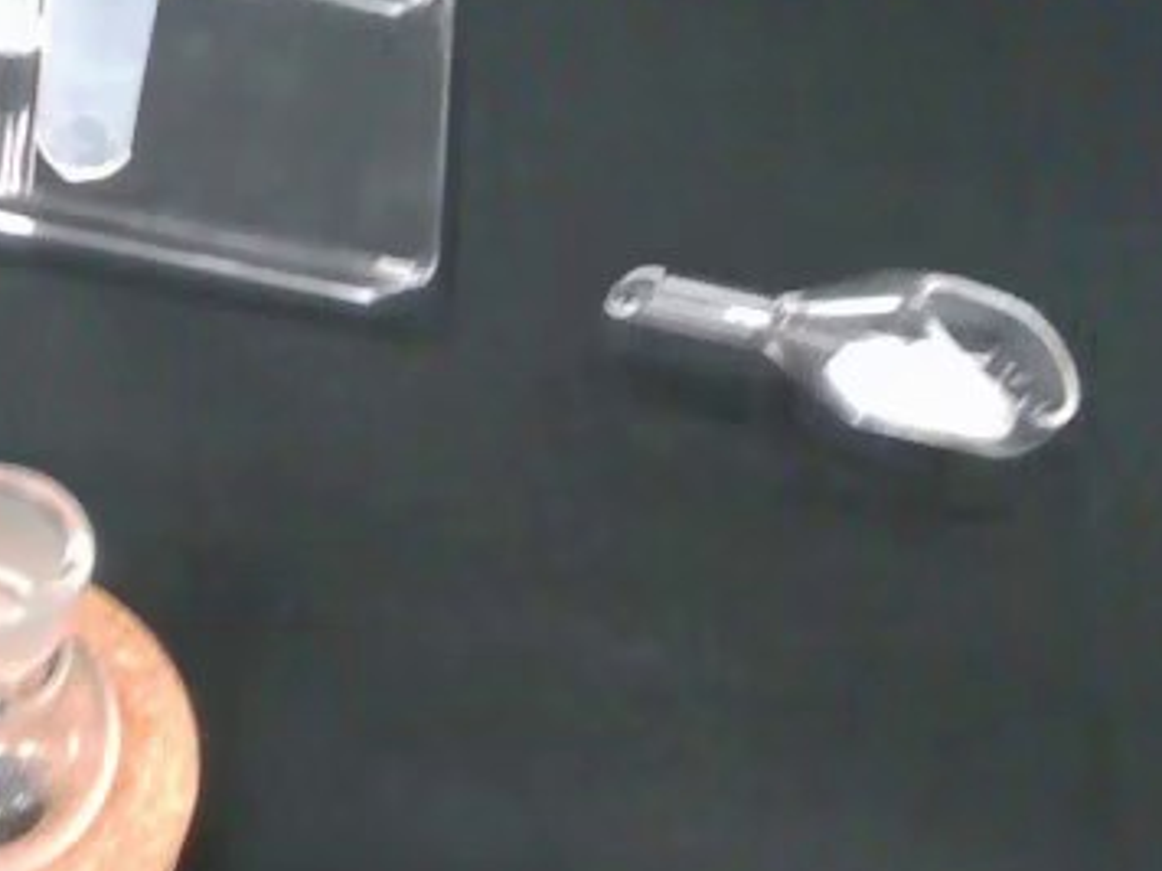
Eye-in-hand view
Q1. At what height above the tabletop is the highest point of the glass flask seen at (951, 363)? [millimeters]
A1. 21 millimeters

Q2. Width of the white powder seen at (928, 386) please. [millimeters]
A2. 21 millimeters

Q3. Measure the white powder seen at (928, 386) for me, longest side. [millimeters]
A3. 40 millimeters

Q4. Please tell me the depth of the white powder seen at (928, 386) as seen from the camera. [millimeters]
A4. 447 millimeters

